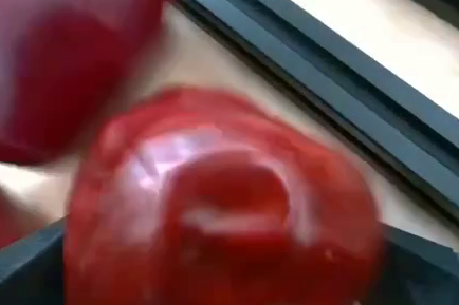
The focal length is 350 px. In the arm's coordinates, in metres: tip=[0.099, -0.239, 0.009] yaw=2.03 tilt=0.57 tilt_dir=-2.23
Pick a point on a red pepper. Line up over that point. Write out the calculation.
Red pepper: at (222, 241)
Going straight down, the gripper lands at: (219, 224)
Offset right in the image ≈ 0.009 m
Offset up in the image ≈ -0.002 m
Image right, in the arm's axes = (cos(yaw), sin(yaw)) = (cos(2.03), sin(2.03)) = (-0.443, 0.896)
Image up, in the arm's axes = (-sin(yaw), cos(yaw)) = (-0.896, -0.443)
Move = offset right × image right + offset up × image up = 0.009 × (-0.443, 0.896) + (-0.002) × (-0.896, -0.443) = (-0.002, 0.009) m
New position = tip + move = (0.099, -0.239) + (-0.002, 0.009) = (0.097, -0.230) m
Length of the move = √((-0.002)² + 0.009²) = 0.009 m
Lined up already (within 0.02 m)? 0.009 < 0.02, so yes
